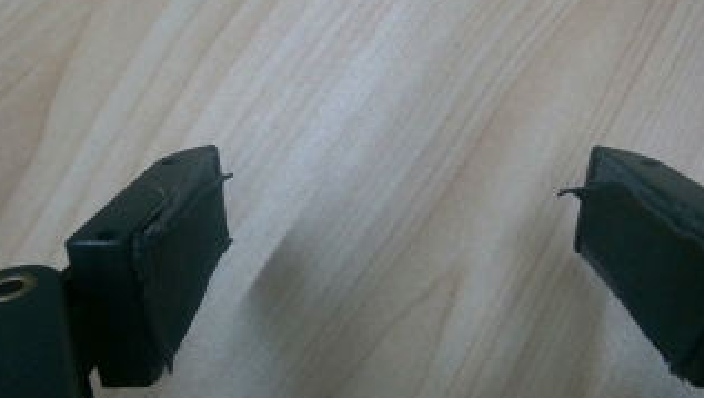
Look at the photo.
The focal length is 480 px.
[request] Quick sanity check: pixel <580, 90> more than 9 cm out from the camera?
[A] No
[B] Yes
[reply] [B]
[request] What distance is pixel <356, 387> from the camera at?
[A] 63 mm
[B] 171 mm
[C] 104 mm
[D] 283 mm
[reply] [C]
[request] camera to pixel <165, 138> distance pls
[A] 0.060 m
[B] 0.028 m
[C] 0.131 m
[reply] [C]
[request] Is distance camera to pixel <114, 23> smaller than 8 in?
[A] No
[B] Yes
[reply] [B]
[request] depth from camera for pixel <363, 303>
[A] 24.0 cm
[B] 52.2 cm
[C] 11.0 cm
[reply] [C]
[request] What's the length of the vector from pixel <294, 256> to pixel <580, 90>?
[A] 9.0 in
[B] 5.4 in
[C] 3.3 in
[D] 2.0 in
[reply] [C]
